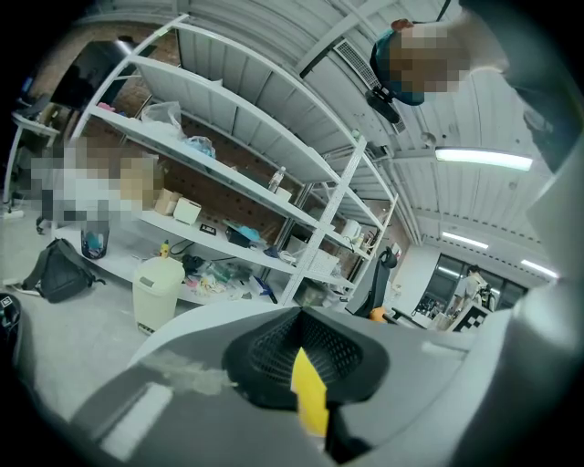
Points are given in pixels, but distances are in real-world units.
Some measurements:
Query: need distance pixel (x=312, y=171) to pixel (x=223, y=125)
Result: About 886 millimetres.
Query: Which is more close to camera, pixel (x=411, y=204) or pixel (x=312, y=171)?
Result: Pixel (x=312, y=171).
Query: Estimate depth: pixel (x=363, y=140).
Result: About 1062 millimetres.
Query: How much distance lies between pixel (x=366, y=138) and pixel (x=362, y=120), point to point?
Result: About 286 millimetres.
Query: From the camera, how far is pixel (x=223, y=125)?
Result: About 908 millimetres.
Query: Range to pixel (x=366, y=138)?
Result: About 1539 millimetres.
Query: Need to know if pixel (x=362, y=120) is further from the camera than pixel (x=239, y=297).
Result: Yes.
